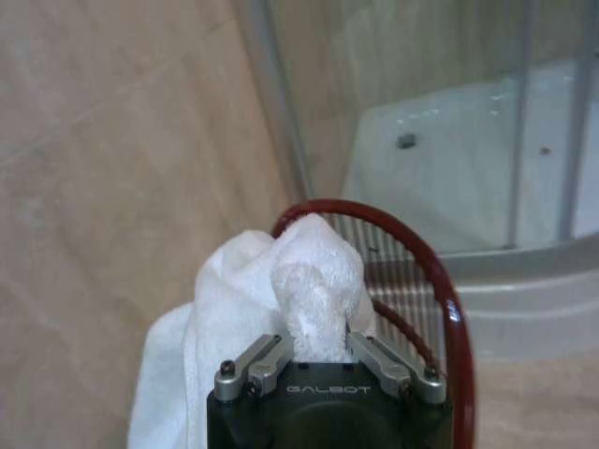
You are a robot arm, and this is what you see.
The hamper at column 440, row 290 — depth (centimetres)? A rough figure will do.
Answer: 28 cm
Work out how far the spot at column 146, row 189 is from the camera's viewpoint. In centimetres, please. A rough figure will do.
Answer: 28 cm
Quick one: depth of the spot at column 100, row 372 (centimetres)? A rough figure will do.
Answer: 24 cm
Need the farther of the spot at column 171, row 231 and the spot at column 51, row 21 from the camera.
Answer: the spot at column 171, row 231
At what distance from the camera does the spot at column 363, row 71 appear (centimetres)? A rough figure will do.
Answer: 47 cm
Is it more than 50 cm from the camera to the spot at column 75, row 61?
Answer: no
distance from the hamper at column 440, row 290 to the spot at column 363, row 71 (centimetres)? A rough figure will do.
Answer: 30 cm
